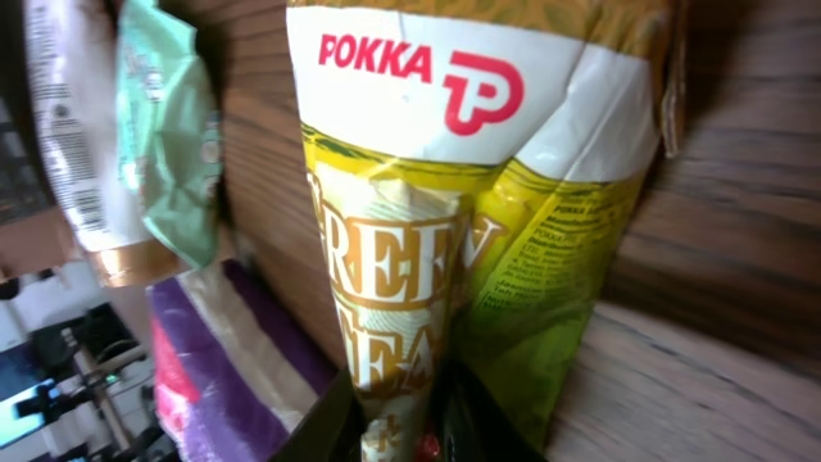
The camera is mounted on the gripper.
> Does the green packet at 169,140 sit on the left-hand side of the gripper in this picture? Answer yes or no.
yes
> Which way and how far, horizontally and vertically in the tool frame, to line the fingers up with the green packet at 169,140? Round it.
Move 11 cm left and 3 cm up.
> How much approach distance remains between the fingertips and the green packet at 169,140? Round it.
Estimated 11 cm.
